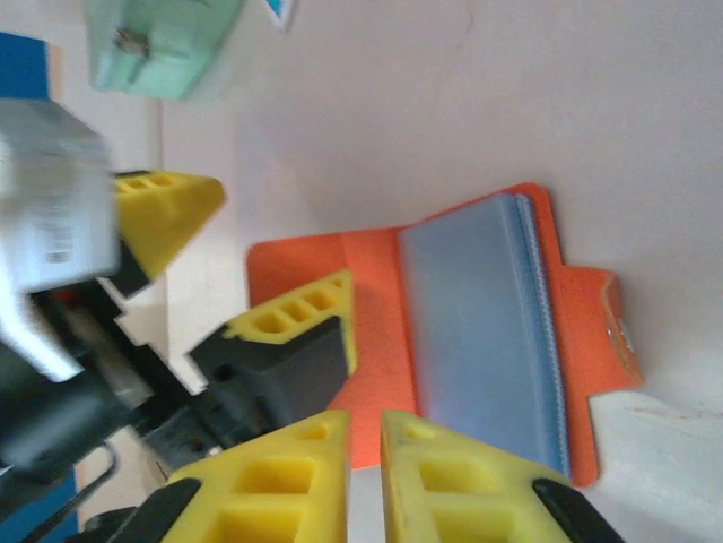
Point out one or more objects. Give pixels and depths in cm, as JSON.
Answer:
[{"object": "open card holder", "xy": [475, 328], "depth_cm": 16.7}]

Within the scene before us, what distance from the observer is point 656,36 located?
0.395 ft

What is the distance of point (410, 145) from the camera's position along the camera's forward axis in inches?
8.03

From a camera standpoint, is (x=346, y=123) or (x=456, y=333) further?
(x=346, y=123)

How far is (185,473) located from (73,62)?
0.70 meters

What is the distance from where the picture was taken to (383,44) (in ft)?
0.71

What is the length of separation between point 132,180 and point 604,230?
206mm

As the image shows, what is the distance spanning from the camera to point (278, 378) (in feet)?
0.45

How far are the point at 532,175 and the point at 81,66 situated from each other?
0.66 metres

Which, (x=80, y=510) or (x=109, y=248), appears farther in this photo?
(x=80, y=510)

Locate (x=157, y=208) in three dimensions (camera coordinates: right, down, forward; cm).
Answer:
(-9.9, -3.1, 21.8)

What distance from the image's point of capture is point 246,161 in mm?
367

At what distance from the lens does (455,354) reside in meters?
0.18

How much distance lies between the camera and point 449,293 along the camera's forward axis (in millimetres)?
177

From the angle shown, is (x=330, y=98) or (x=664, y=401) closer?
(x=664, y=401)

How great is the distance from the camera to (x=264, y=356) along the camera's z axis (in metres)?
0.14

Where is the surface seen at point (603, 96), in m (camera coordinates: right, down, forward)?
(0.074, -0.053, 0.133)

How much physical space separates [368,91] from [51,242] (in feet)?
0.54
